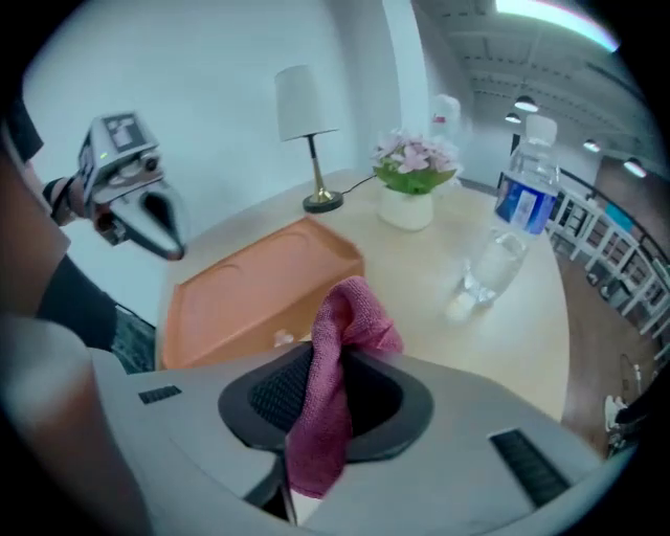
[INFO] point (x=423, y=209) distance to camera: 29 centimeters
[INFO] Euclidean distance point (x=340, y=367) to point (x=313, y=124): 44 centimeters
[INFO] point (x=282, y=367) depth estimate: 7 centimeters
[INFO] point (x=313, y=124) camera distance: 29 centimeters
[INFO] distance camera to point (x=340, y=367): 9 centimeters
[INFO] Euclidean distance point (x=216, y=211) to point (x=310, y=248): 61 centimeters
[INFO] camera depth of point (x=310, y=248): 20 centimeters
[INFO] point (x=381, y=209)/point (x=216, y=211) farther from lens: Point (x=216, y=211)
